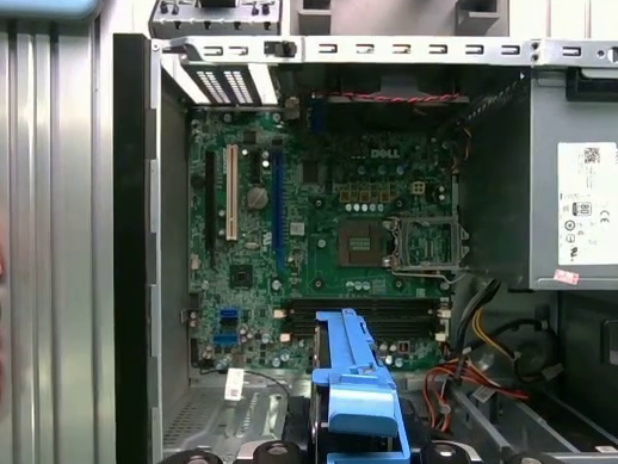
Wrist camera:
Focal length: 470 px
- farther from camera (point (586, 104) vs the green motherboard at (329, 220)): The green motherboard at (329, 220)
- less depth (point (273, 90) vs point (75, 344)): Point (273, 90)
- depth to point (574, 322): 41.9 cm
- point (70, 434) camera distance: 46.0 cm
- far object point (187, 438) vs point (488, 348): Point (488, 348)
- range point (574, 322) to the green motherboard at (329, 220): 24.1 cm
